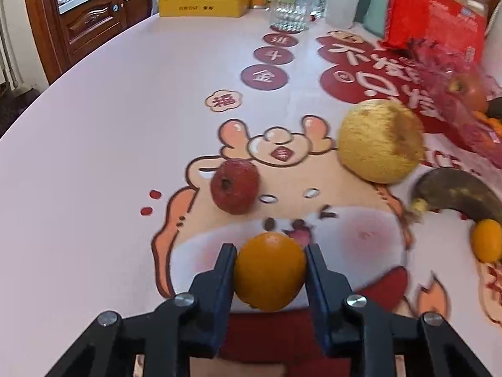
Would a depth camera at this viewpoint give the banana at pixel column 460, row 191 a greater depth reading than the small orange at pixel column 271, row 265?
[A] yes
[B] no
A
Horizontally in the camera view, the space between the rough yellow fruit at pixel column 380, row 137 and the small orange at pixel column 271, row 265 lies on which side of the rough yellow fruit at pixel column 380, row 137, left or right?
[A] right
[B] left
B
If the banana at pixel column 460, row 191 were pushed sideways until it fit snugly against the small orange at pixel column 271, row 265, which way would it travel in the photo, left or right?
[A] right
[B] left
B
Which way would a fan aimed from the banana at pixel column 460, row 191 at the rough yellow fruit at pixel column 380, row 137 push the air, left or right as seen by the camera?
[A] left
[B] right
A
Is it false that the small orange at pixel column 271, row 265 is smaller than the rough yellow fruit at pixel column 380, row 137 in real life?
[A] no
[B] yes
A
